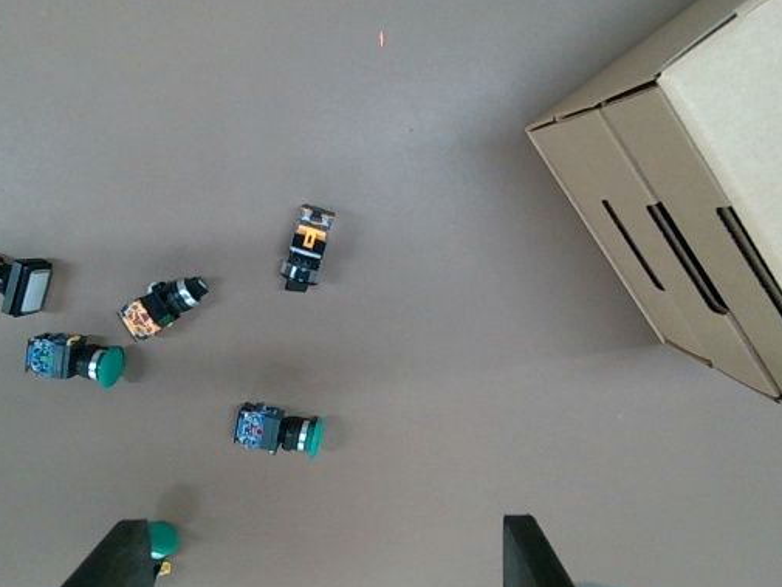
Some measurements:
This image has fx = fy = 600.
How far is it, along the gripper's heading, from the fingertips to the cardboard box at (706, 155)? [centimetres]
Around 13.8 cm to go.

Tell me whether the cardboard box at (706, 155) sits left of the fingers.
No

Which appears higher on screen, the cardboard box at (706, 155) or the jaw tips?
The cardboard box at (706, 155) is higher in the picture.

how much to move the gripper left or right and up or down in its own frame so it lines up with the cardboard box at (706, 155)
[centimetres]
Move the gripper 17.7 cm to the right and 11.9 cm up.

